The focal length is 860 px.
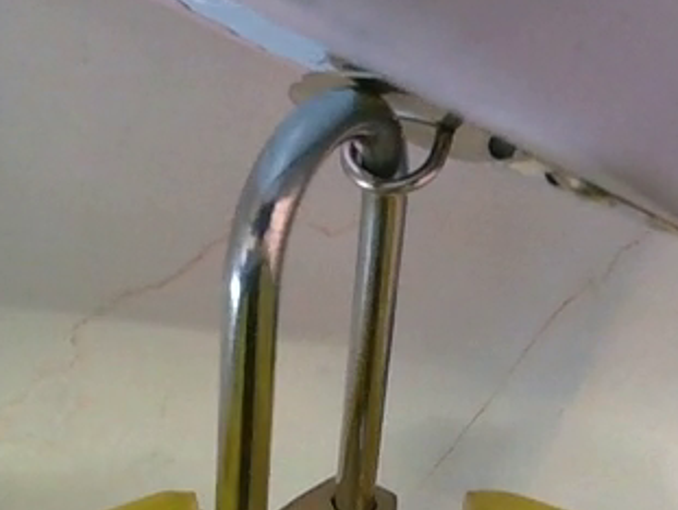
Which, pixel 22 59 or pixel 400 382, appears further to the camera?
pixel 400 382

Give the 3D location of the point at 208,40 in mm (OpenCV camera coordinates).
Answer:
(-17, -28, 109)

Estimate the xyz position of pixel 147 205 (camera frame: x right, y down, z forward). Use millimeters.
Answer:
(-25, -7, 113)

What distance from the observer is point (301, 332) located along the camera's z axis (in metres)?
0.148

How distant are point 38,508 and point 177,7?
2.85 inches

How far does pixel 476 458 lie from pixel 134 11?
157mm

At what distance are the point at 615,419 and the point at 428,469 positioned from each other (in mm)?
109

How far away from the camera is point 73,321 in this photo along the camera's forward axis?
0.112 m

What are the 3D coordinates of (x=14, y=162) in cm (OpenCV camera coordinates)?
(-3.7, -1.1, 9.7)

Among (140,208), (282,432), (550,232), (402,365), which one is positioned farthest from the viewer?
(550,232)

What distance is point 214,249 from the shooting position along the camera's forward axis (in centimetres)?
12.5

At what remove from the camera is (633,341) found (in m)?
0.270

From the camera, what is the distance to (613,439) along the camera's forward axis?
0.974ft

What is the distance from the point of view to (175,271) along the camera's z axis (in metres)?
0.121

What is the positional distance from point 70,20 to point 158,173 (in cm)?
2.4

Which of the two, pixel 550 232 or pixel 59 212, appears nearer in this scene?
pixel 59 212

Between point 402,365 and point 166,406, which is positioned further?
point 402,365

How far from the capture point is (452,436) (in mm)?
206

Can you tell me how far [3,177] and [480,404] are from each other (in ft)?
0.464

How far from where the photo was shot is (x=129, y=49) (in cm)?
10.1

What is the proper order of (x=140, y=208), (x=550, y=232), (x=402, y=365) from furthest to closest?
(x=550, y=232), (x=402, y=365), (x=140, y=208)

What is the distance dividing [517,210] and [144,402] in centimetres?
9.3

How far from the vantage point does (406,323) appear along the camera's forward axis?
0.171 meters
